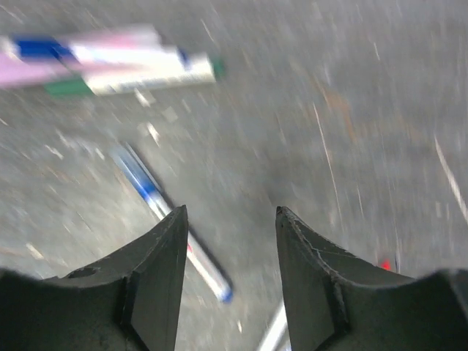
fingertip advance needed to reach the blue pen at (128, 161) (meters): 0.07
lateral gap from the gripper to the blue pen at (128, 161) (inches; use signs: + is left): +3
